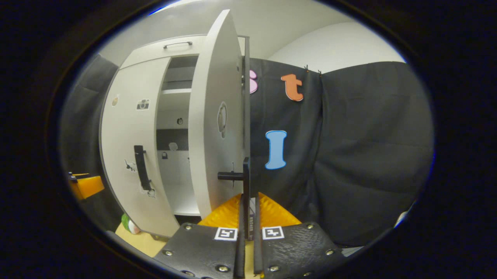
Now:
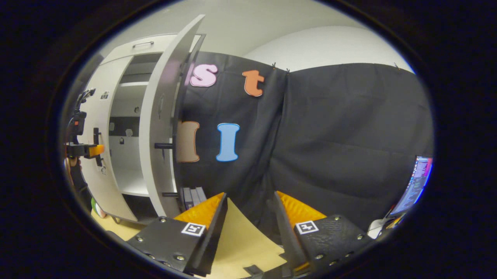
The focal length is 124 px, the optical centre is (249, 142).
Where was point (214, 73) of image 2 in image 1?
[254, 78]
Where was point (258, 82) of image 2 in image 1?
[297, 86]
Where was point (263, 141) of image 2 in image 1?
[309, 145]
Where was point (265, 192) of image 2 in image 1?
[309, 196]
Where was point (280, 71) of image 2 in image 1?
[313, 73]
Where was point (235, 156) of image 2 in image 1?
[283, 163]
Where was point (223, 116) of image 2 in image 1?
[270, 123]
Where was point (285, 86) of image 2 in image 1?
[321, 89]
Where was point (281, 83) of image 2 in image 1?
[317, 85]
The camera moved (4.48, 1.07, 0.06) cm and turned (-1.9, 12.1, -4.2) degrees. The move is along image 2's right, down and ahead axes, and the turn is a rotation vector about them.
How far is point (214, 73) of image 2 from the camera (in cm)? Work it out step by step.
Match in image 1: (254, 78)
Lens distortion: too large to triangulate
Depth ≈ 21.0 cm
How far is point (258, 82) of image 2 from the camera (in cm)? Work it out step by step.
Match in image 1: (297, 86)
Lens distortion: too large to triangulate
Depth ≈ 25.2 cm
